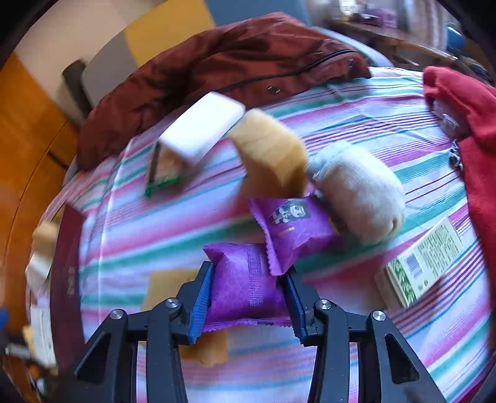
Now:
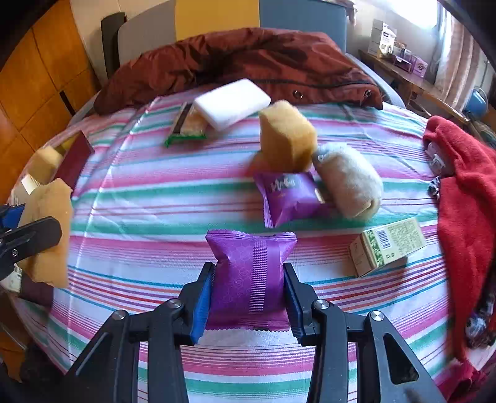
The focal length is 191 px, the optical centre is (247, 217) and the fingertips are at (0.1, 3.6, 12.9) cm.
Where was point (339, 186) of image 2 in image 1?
[350, 210]
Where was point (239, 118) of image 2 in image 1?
[214, 142]
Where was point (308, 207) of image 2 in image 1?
[322, 240]
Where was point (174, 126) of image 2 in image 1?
[148, 174]
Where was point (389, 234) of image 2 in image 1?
[420, 256]
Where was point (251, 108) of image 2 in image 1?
[225, 126]
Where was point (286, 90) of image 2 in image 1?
[259, 88]
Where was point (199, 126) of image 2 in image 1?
[173, 166]
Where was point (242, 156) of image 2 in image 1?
[228, 189]
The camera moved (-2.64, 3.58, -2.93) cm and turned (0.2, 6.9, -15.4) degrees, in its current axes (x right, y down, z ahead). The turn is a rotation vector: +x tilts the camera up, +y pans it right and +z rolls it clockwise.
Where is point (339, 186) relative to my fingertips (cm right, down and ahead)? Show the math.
Match in image 1: (350, 210)
Lens distortion: too large to triangulate
Depth by eye ~ 14.1 cm
Right of the camera ~ 7.5 cm
Down from the camera ~ -2.5 cm
From the fingertips = (right, down, depth) - fingertips = (7.5, -2.5, 14.1) - (0.1, 3.6, 12.9) = (7.4, -6.1, 1.2) cm
If I closed now, would that point be between the fingertips? no
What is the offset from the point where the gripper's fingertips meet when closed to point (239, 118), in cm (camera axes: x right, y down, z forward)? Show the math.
Match in image 1: (214, 142)
Lens distortion: large, but it has little effect on this depth
With the camera's turn undone = (214, 142) rotated by (-0.2, -6.9, 15.4) degrees = (212, 132)
Disparity in x = 212 - 239 = -27 px
Pixels from centre = 212 - 247 = -35 px
Depth = (focal length * move right - pixels from centre * move ahead) / disparity = (191 * (-2.64) - (-35) * (-2.93)) / (-27) = (-504.24 - 102.55) / (-27) = -606.79 / (-27) = 22.5 cm
Right of the camera ~ -1.0 cm
Down from the camera ~ -12.8 cm
From the fingertips = (right, down, depth) - fingertips = (-1.0, -12.8, 22.5) - (0.1, 3.6, 12.9) = (-1.1, -16.4, 9.6) cm
If I closed now, would that point be between the fingertips? no
